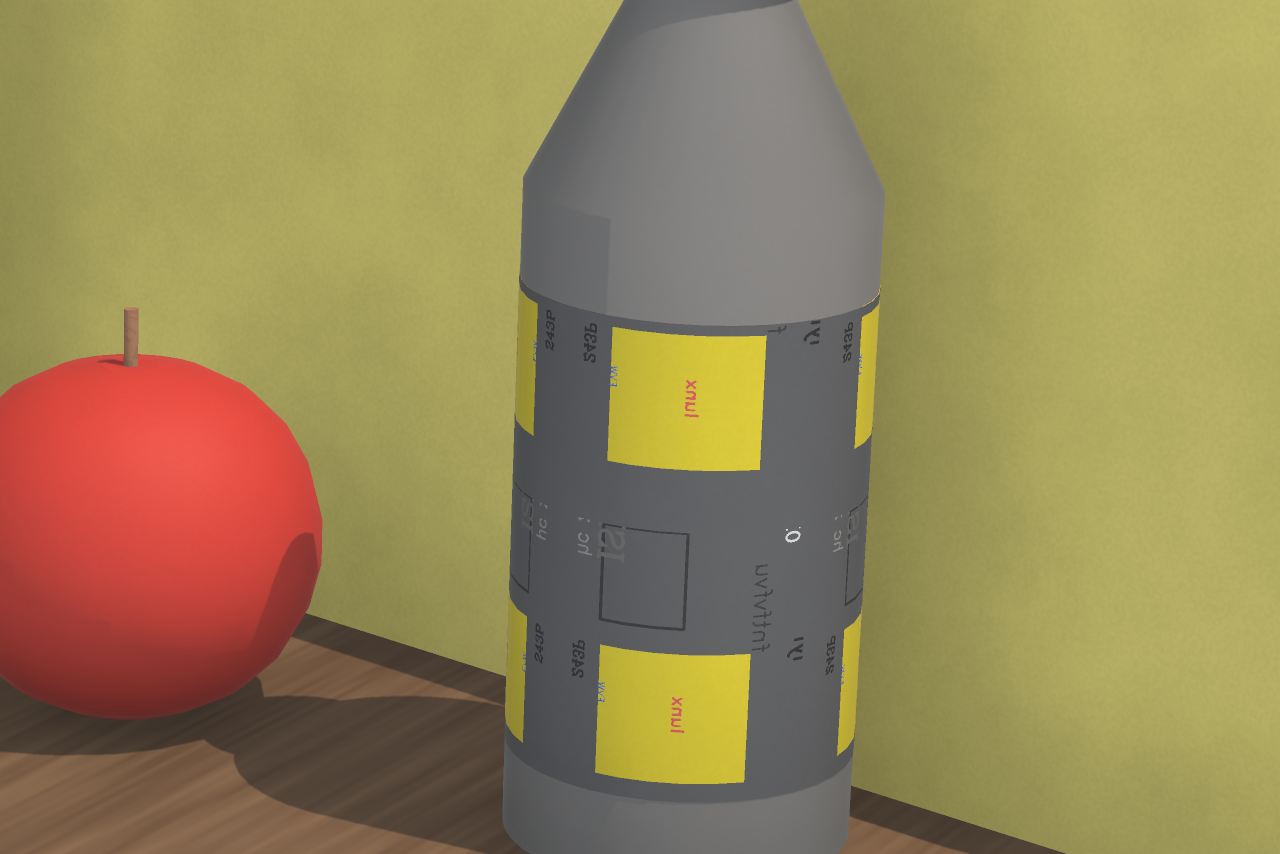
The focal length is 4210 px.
What's the depth to the surface at (741,289)? 651 millimeters
What's the depth to the surface at (571,729)? 677 millimeters
What's the depth to the surface at (34,529)? 711 millimeters
